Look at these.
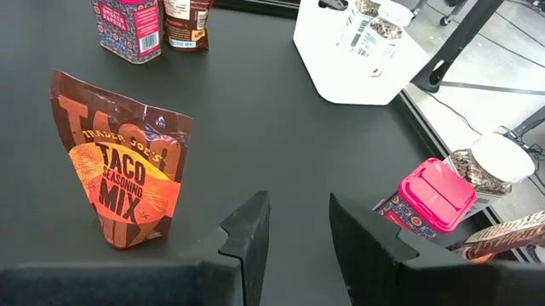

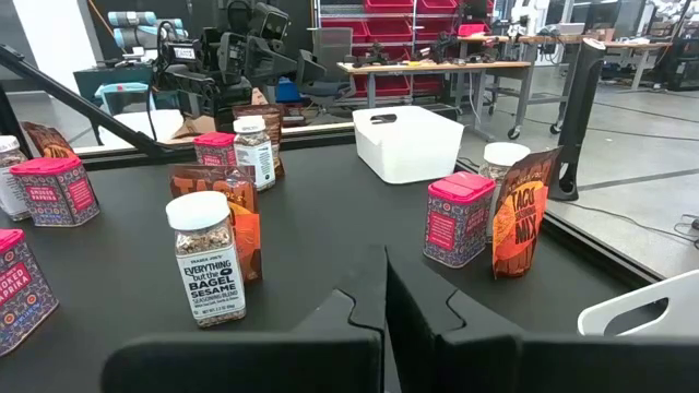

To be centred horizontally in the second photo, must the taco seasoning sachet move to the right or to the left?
Left

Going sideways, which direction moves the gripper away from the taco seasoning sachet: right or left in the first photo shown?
Right

